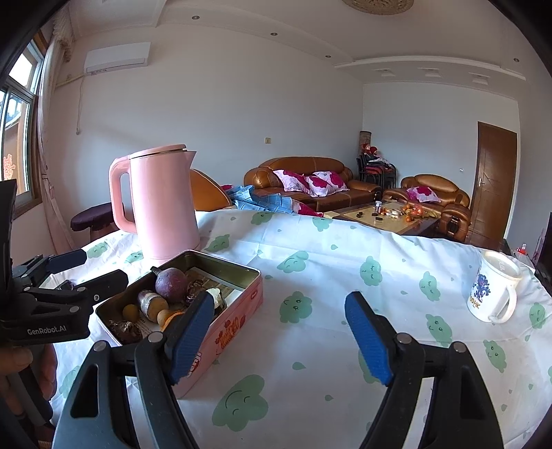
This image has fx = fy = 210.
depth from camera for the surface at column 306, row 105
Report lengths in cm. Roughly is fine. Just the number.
299
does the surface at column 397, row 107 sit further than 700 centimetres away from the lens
No
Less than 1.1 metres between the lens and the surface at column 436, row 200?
No
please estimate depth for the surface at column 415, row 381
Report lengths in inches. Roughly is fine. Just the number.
2
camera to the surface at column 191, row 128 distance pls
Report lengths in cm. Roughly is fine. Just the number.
211
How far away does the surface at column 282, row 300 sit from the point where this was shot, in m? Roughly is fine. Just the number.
0.30
